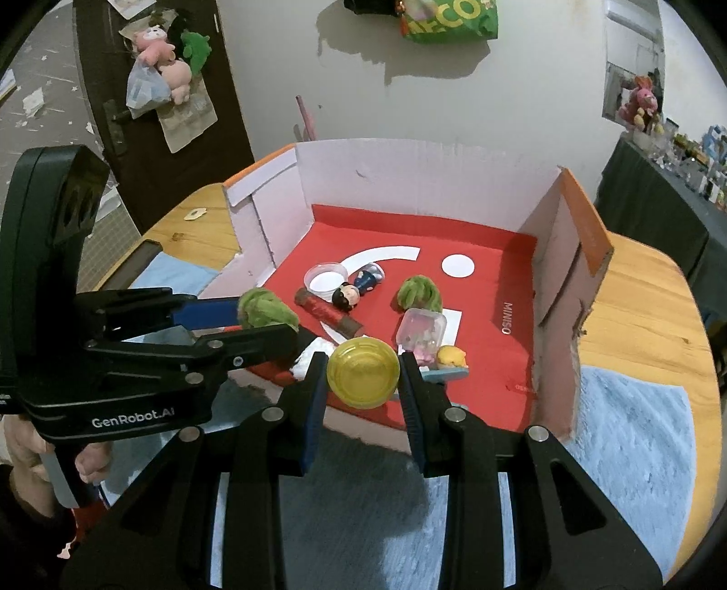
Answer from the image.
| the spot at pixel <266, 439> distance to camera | 65 mm |
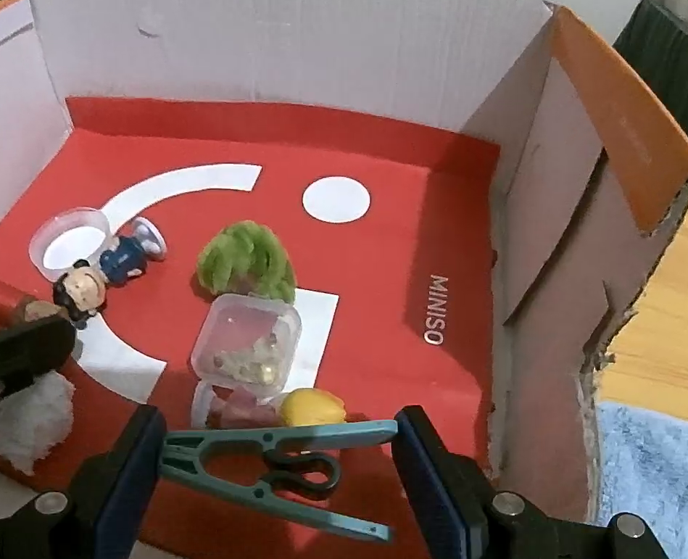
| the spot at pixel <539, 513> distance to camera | 70 mm |
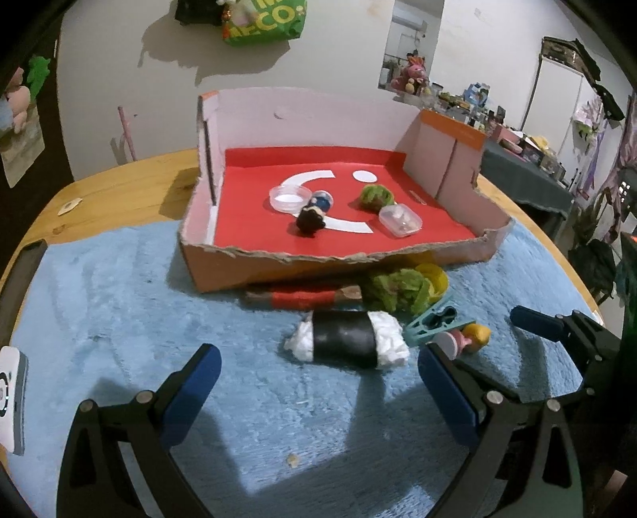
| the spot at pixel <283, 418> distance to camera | 111 mm |
